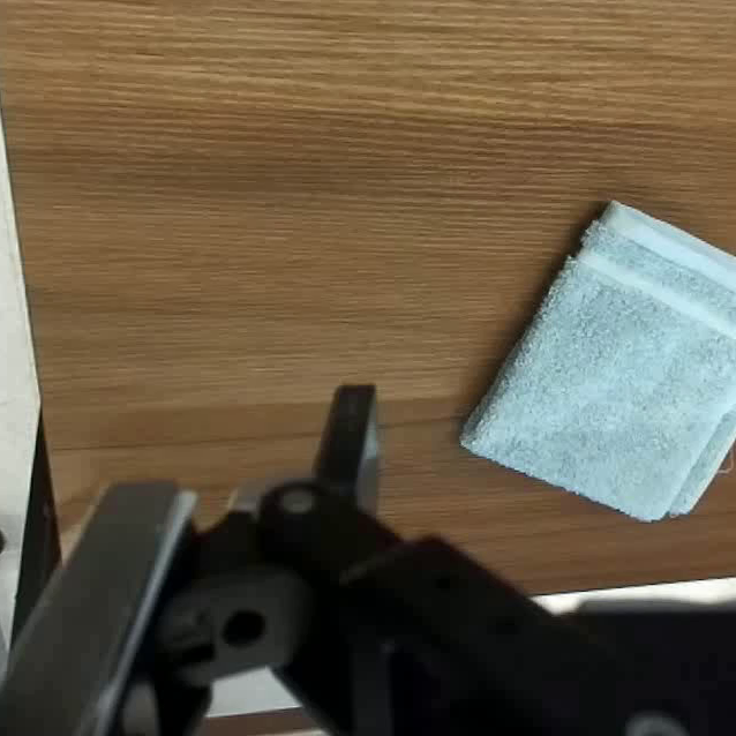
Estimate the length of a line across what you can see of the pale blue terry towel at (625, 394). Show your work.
Physical size ≈ 18.5 cm
Opposite edges: (567, 488), (716, 249)
Apparent size = √((716 − 567)² + (488 − 249)²) = 282 px
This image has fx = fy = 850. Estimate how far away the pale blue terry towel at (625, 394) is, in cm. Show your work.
Distance = focal length × physical size / apparent size = 850 × 18.5 / 282 = 55.8 cm
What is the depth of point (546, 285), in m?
0.510
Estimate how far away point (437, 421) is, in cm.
53.5
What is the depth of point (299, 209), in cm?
45.9
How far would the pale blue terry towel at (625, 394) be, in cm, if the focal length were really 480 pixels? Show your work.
Distance = focal length × physical size / apparent size = 480 × 18.5 / 282 = 31.5 cm
